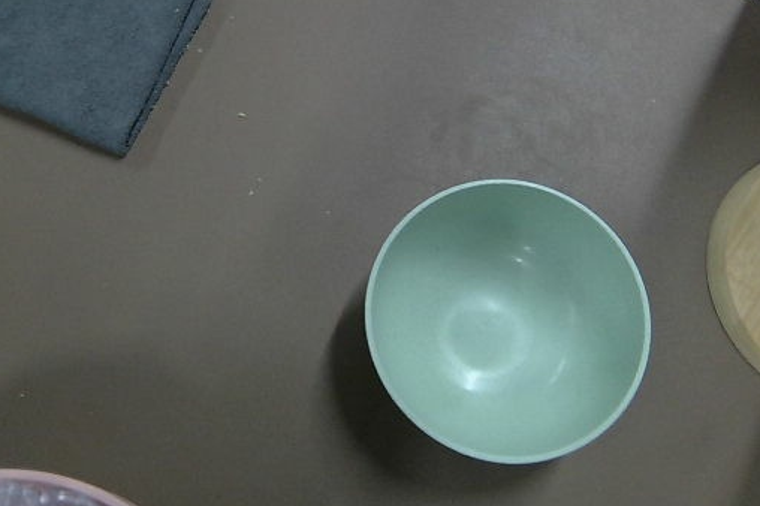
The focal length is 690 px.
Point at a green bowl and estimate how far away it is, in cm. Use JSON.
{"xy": [509, 307], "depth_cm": 37.4}
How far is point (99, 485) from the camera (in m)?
0.36
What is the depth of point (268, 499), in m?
0.36
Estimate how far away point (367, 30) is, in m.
0.43
